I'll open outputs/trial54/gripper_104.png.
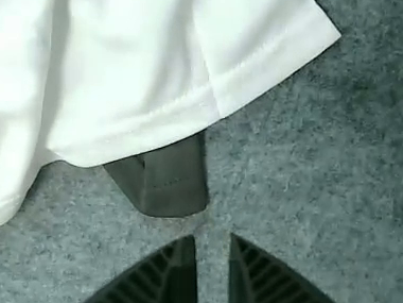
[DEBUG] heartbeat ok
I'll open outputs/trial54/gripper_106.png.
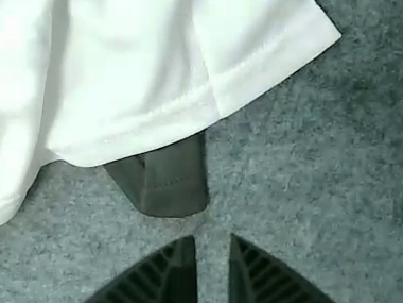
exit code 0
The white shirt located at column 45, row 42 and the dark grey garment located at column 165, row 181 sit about 7.9 centimeters from each other.
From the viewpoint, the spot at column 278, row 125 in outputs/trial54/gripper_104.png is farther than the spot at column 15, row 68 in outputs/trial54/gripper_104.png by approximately 3.5 centimeters.
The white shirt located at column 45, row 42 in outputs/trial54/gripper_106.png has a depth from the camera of 18.9 centimeters.
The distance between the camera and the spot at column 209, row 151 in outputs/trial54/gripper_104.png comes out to 23.1 centimeters.
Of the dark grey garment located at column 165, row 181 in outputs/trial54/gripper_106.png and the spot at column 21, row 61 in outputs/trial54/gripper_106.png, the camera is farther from the dark grey garment located at column 165, row 181 in outputs/trial54/gripper_106.png.
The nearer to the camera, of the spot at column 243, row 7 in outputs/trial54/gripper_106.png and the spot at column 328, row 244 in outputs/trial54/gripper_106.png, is the spot at column 243, row 7 in outputs/trial54/gripper_106.png.
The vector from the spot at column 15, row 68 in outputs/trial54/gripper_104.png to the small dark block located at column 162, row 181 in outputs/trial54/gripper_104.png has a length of 7.8 centimeters.
